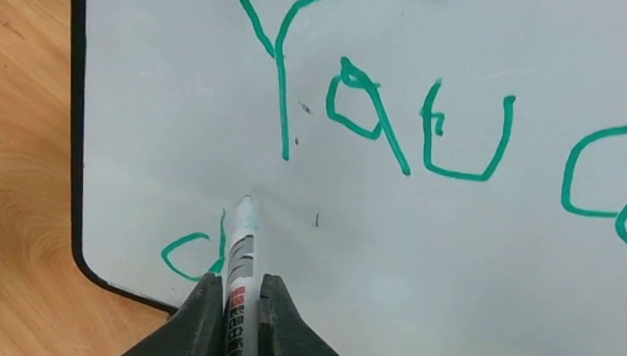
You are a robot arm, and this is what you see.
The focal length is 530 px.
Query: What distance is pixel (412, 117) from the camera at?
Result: 19.5cm.
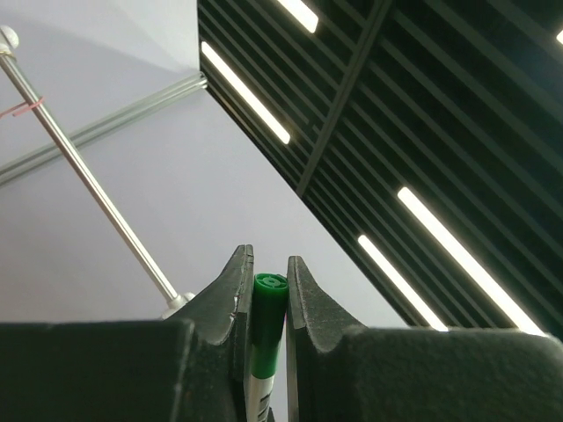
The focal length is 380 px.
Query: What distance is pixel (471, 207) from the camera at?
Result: 193.9cm.
